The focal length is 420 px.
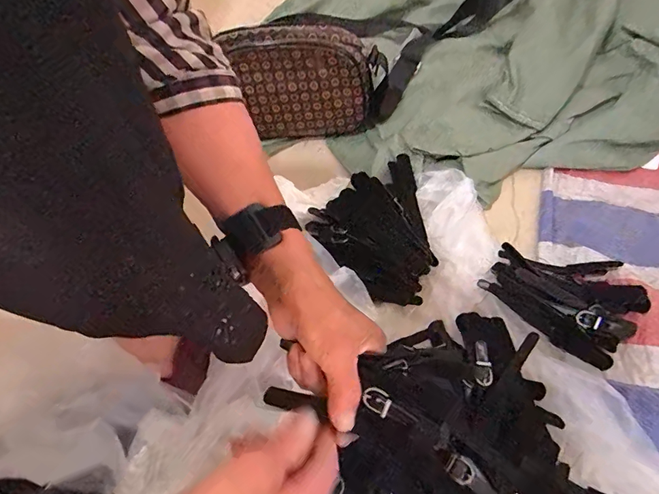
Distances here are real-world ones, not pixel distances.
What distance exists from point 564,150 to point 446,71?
201mm

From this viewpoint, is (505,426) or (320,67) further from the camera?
(320,67)

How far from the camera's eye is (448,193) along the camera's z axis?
20.10 inches

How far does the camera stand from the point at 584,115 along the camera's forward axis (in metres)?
0.55

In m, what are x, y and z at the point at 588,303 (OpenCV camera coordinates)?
(0.259, 0.057, 0.406)

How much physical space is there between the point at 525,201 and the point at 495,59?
0.793 ft

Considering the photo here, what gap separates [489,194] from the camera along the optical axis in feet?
1.75

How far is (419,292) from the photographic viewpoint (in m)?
0.47

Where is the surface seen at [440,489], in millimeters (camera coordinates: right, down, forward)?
(87, 190, 325)

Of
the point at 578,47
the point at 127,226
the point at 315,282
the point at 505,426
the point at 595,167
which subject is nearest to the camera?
the point at 127,226

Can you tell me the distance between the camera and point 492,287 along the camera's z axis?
1.448 ft

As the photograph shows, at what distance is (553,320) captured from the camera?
41.3 cm

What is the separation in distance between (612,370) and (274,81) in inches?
19.94

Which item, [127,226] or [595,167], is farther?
[595,167]

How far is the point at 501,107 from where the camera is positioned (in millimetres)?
562

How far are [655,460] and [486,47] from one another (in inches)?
22.68

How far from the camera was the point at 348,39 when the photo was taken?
0.53 meters

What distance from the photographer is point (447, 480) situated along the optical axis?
1.062ft

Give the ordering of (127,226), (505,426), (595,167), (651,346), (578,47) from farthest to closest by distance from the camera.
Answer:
(578,47), (595,167), (651,346), (505,426), (127,226)

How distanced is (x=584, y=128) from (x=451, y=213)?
232mm

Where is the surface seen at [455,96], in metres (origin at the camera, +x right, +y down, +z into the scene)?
(0.181, -0.215, 0.593)

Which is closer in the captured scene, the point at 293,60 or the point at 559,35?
the point at 293,60

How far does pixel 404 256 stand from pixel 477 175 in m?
0.16
